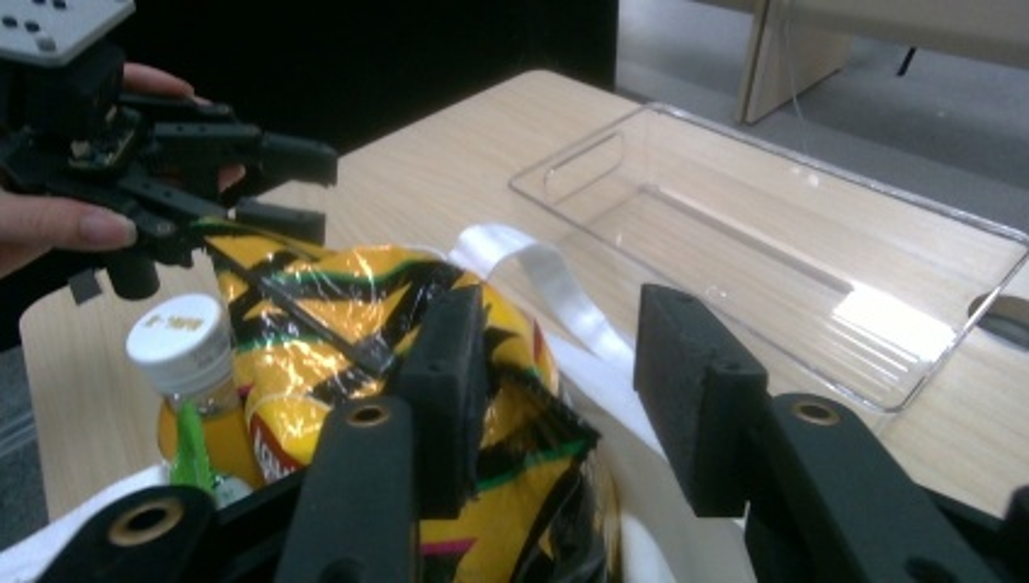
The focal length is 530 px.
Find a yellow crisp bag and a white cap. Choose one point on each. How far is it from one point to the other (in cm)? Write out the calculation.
Yellow crisp bag: at (535, 533), depth ~ 12.0 cm
White cap: at (175, 343), depth ~ 16.0 cm
Offset across the image ~ 11.5 cm
Depth offset = 16.0 - 12.0 = 4.0 cm
Distance = sqrt(offset across the image**2 + depth offset**2) = sqrt(11.5**2 + 4.0**2) = 12.2 cm
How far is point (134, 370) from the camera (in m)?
0.39
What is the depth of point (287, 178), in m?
0.30
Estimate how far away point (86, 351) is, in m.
0.41
